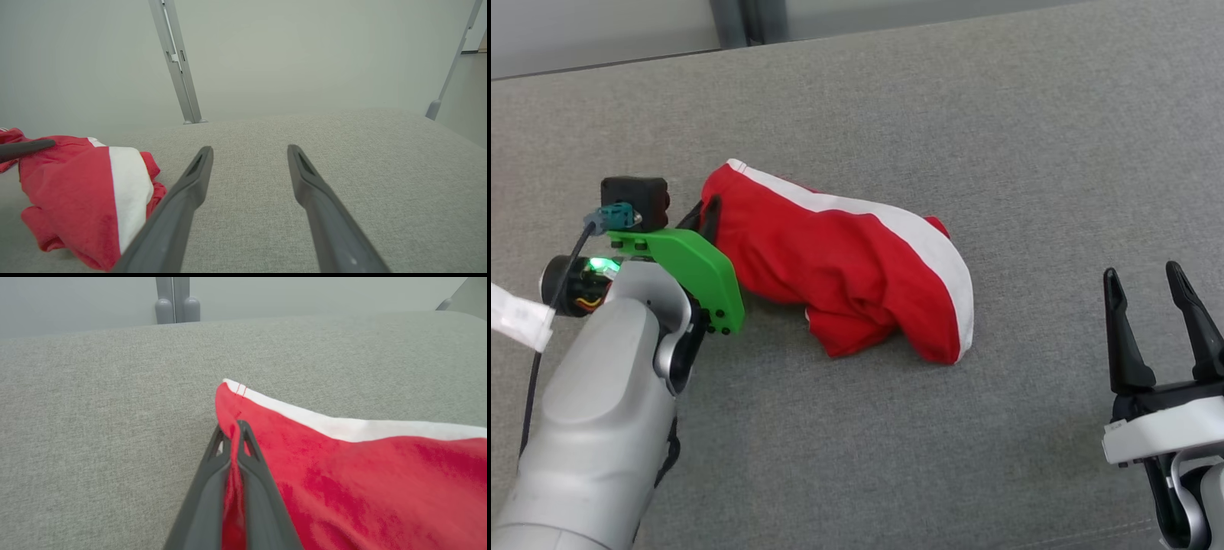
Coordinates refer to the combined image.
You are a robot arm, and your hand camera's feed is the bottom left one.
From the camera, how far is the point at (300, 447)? About 0.17 metres from the camera.
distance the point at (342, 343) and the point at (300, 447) About 0.19 metres.
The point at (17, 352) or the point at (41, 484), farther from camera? Probably the point at (17, 352).
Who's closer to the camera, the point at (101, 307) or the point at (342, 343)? Going with the point at (342, 343).
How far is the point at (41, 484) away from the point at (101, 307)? approx 0.47 metres
